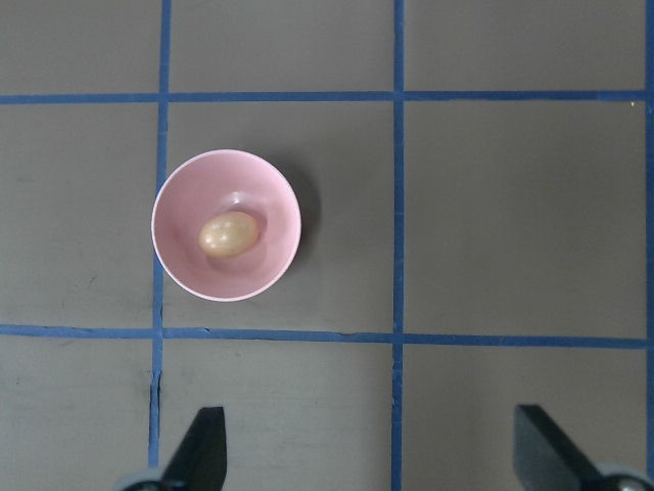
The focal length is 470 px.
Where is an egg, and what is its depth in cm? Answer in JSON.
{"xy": [230, 232], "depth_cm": 45.4}
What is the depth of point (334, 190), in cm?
47.2
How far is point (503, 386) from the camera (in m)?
0.454
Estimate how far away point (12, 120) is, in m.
0.495
